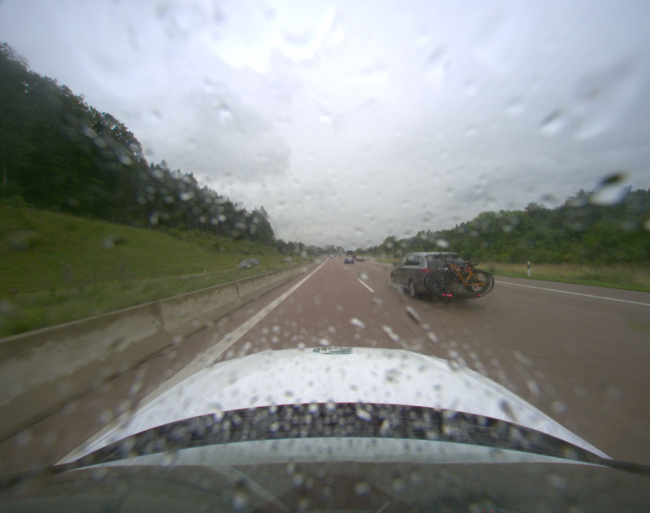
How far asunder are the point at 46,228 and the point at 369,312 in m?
47.0

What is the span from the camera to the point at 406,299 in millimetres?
8416

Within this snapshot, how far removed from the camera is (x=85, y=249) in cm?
3283

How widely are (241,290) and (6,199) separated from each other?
188 ft

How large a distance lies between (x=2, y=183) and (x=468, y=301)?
211 feet

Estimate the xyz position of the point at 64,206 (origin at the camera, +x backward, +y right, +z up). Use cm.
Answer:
(-5264, -5747, 1031)

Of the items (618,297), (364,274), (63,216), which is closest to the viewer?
(618,297)

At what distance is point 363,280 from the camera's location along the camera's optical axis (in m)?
15.0

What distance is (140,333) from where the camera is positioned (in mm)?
3824

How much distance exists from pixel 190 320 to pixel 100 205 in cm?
6969

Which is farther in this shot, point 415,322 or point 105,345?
point 415,322

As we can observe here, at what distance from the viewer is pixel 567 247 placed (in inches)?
1141

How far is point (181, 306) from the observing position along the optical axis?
4.92 meters

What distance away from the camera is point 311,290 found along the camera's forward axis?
36.3 feet

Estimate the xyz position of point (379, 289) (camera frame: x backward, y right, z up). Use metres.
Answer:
(-10.98, 2.25, -1.56)

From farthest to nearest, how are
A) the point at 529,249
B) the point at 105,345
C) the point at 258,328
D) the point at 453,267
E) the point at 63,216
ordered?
the point at 63,216 → the point at 529,249 → the point at 453,267 → the point at 258,328 → the point at 105,345

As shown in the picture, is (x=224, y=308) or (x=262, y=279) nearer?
(x=224, y=308)

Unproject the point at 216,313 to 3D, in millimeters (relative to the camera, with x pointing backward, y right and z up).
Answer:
(-6096, -2844, -1446)

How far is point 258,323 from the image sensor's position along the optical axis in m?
5.73

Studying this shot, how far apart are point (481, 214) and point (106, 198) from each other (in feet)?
267

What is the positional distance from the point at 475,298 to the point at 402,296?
3.64 m

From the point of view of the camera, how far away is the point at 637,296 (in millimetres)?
8326
